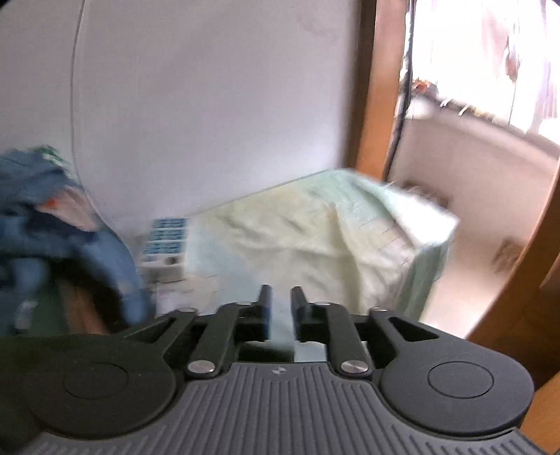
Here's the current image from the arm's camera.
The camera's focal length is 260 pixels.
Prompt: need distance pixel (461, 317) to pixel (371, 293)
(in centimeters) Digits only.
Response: 121.1

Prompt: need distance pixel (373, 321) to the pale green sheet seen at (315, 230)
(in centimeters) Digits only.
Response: 50.6

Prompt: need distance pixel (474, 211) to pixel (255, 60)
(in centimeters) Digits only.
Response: 203.2

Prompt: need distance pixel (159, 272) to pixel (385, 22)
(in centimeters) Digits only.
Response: 107.2

